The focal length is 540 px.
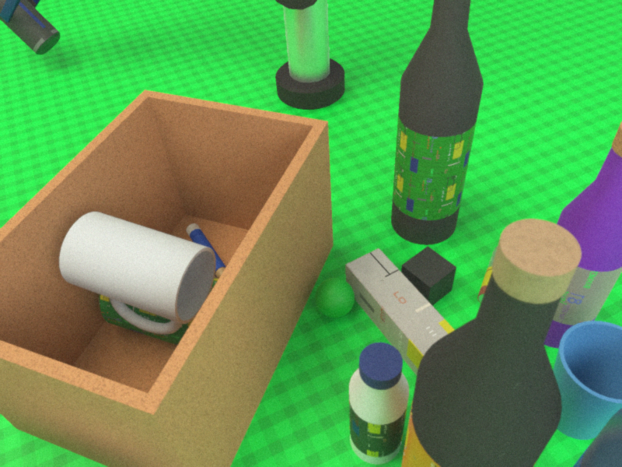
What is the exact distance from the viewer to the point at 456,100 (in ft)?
1.574

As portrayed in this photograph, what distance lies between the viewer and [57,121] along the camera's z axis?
2.734 feet

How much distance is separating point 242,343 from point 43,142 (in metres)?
0.553

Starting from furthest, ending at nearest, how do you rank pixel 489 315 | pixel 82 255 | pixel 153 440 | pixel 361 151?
pixel 361 151 > pixel 82 255 > pixel 153 440 > pixel 489 315

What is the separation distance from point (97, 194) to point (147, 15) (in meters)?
0.702

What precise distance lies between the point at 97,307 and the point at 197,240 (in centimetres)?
12.9

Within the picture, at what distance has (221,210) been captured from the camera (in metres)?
0.637

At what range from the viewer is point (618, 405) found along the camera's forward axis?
0.388 m

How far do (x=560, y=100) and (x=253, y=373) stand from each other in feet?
2.029

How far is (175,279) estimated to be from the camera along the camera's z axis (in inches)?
16.49

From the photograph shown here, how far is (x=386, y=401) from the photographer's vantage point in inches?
14.98

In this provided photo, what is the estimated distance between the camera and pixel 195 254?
43.1 centimetres

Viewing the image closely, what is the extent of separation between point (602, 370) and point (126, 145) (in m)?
0.478

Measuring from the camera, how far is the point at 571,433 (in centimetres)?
45.2

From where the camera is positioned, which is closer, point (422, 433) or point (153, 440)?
point (422, 433)

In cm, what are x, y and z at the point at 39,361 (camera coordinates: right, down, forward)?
(-17.1, 8.0, 34.1)

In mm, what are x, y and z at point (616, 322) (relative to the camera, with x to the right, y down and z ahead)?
(300, 87, 531)

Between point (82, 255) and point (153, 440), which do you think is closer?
point (153, 440)

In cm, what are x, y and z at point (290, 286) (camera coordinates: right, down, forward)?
(-1.9, 5.0, 50.4)

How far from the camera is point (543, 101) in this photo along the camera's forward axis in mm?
794

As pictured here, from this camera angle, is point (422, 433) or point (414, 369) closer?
point (422, 433)

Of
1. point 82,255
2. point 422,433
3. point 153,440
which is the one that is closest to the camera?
point 422,433

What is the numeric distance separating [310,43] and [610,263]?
500mm
